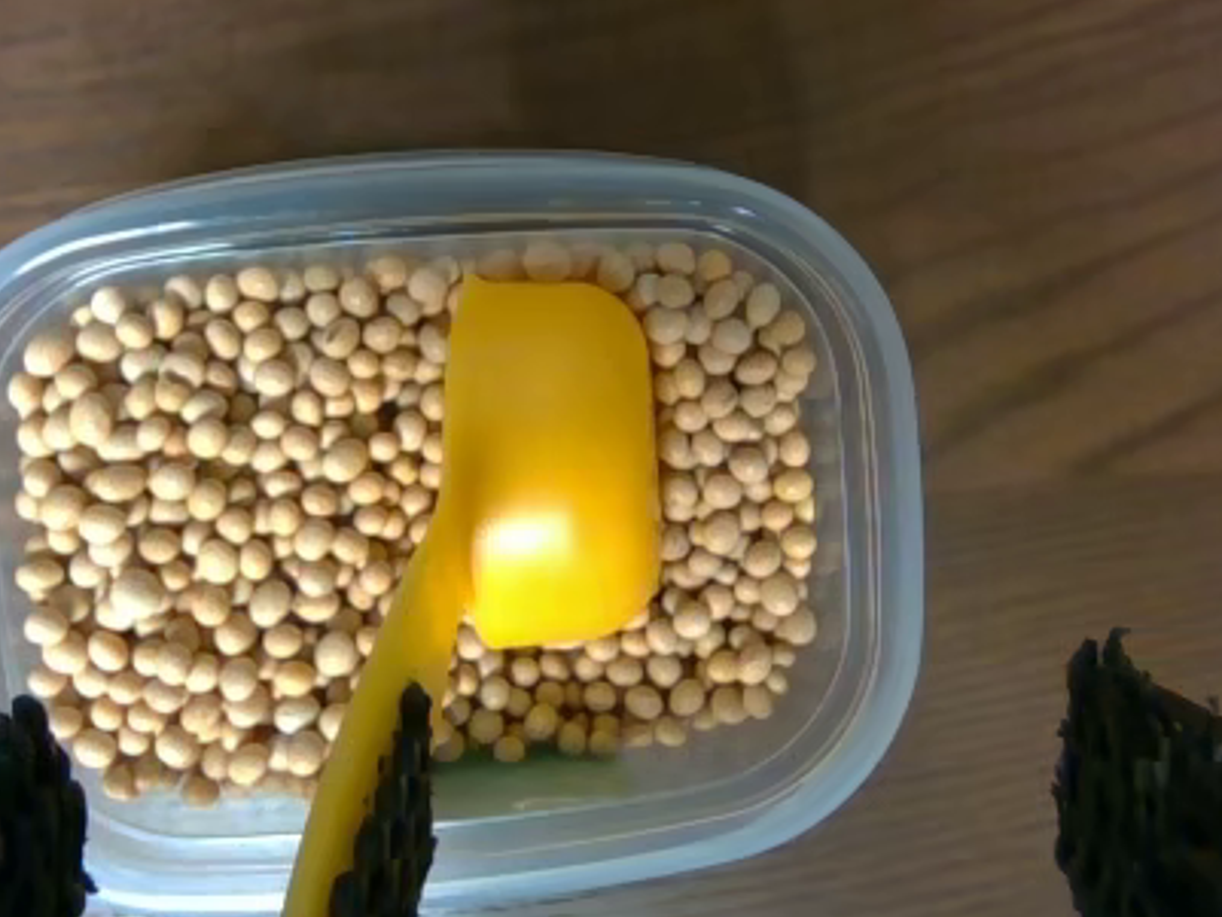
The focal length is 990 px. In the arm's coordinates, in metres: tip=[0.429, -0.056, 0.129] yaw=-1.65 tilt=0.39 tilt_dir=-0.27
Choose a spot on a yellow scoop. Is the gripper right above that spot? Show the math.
Yellow scoop: pixel (537, 549)
Going straight down, the gripper lands at: (511, 629)
Gap right in the image ≈ 0.004 m
Gap up in the image ≈ 0.013 m
Image right, in the arm's axes = (cos(yaw), sin(yaw)) = (cos(-1.65), sin(-1.65)) = (-0.079, -0.997)
Image up, in the arm's axes = (-sin(yaw), cos(yaw)) = (0.997, -0.079)
Move = gap right · image right + gap up · image up = 0.004 · (-0.079, -0.997) + 0.013 · (0.997, -0.079) = (0.013, -0.005) m
New position = tip + move = (0.429, -0.056) + (0.013, -0.005) = (0.442, -0.061) m
Distance to move = √(0.013² + (-0.005)²) = 0.014 m
Lined up (within 0.02 m)? 0.014 < 0.02, so yes
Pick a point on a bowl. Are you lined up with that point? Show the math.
Bowl: pixel (559, 827)
Going straight down, the gripper lands at: (511, 629)
Gap right in the image ≈ 0.009 m
Gap up in the image ≈ -0.036 m
Image right, in the arm's axes = (cos(yaw), sin(yaw)) = (cos(-1.65), sin(-1.65)) = (-0.079, -0.997)
Image up, in the arm's axes = (-sin(yaw), cos(yaw)) = (0.997, -0.079)
Move = gap right · image right + gap up · image up = 0.009 · (-0.079, -0.997) + (-0.036) · (0.997, -0.079) = (-0.037, -0.006) m
New position = tip + move = (0.429, -0.056) + (-0.037, -0.006) = (0.392, -0.062) m
Distance to move = √((-0.037)² + (-0.006)²) = 0.037 m
Lined up (within 0.02 m)? 0.037 ≥ 0.02, so no
